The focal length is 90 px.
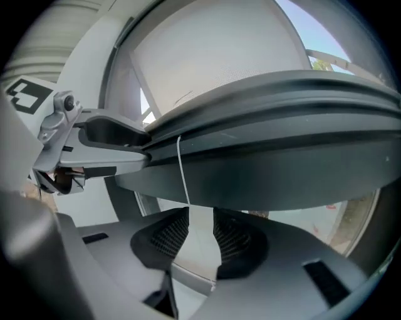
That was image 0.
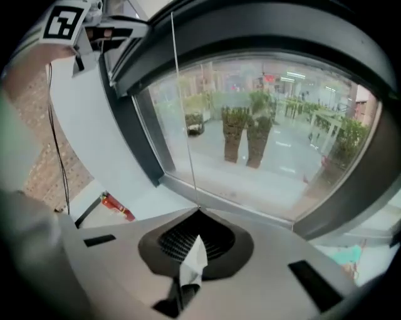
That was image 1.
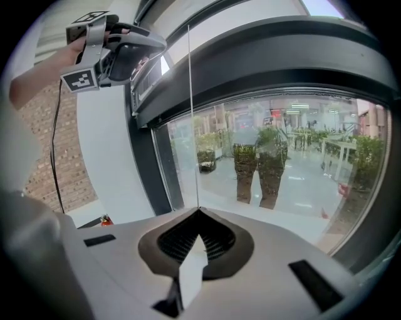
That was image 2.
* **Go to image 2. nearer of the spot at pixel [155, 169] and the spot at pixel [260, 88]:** The spot at pixel [260, 88].
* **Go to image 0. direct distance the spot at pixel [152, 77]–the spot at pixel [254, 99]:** 25 in.
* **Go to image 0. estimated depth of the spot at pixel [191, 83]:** 15 in.
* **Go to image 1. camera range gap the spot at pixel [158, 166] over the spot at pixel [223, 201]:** 7 in.
